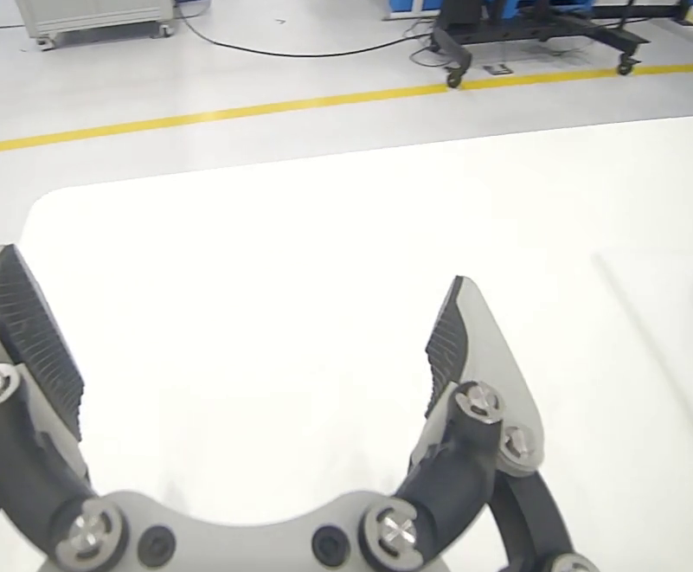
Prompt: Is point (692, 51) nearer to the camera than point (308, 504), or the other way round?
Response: point (308, 504)

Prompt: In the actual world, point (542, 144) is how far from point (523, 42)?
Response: 253.0 cm

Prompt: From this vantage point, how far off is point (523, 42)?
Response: 252.3 cm

